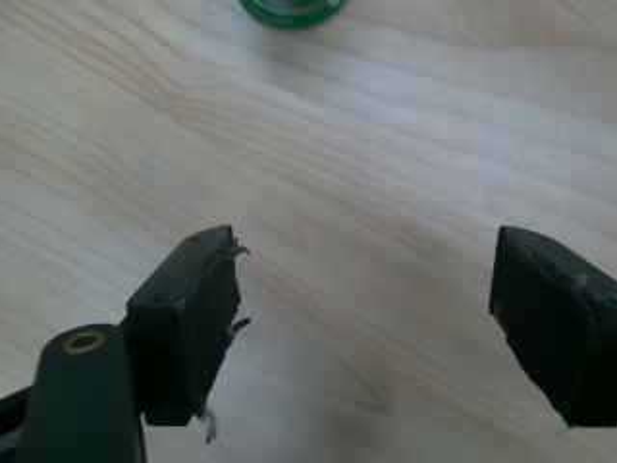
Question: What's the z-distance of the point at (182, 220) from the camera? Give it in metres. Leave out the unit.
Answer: 0.133

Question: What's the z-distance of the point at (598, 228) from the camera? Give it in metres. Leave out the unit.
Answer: 0.124

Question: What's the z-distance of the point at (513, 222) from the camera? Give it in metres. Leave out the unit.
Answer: 0.125

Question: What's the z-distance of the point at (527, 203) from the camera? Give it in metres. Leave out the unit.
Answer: 0.125

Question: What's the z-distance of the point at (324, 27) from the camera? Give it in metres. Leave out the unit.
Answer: 0.125

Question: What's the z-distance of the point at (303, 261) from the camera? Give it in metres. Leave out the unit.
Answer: 0.131

